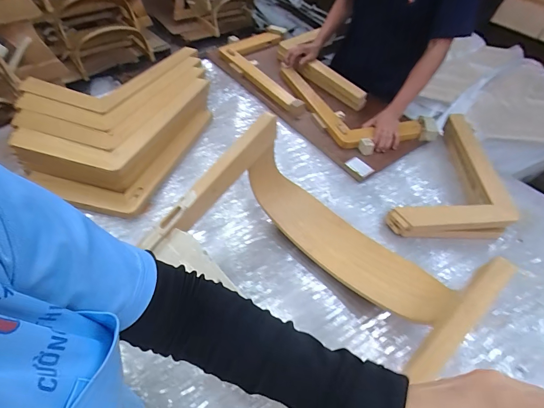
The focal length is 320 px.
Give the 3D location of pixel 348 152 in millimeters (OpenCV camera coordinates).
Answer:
(244, -164, 1025)

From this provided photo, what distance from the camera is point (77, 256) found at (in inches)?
8.34

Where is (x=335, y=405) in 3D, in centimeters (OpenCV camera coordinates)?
(4.9, 15.5, 24.7)

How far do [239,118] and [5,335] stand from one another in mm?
1031

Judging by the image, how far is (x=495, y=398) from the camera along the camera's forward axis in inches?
8.02

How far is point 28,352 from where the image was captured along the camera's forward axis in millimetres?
170

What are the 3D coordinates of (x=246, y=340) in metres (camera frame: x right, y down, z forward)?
(-0.024, 0.126, 0.294)

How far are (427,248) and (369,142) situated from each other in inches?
14.47

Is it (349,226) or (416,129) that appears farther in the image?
(416,129)

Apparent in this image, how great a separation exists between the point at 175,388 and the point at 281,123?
32.98 inches

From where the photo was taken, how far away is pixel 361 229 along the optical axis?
85.3 centimetres

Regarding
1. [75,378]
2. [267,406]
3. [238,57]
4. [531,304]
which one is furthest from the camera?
[238,57]

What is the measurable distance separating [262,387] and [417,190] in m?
0.838

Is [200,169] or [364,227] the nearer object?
[364,227]

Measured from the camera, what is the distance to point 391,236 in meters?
0.840

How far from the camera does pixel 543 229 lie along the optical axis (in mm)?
897

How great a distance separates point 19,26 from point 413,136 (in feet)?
4.896

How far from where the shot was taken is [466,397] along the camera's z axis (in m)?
0.214

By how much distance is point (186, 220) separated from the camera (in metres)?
0.641

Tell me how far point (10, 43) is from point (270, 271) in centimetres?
134.8

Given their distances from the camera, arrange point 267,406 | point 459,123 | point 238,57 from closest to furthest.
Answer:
point 267,406, point 459,123, point 238,57

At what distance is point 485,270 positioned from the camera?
1.601 feet

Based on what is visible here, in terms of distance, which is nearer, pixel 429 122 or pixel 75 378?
pixel 75 378
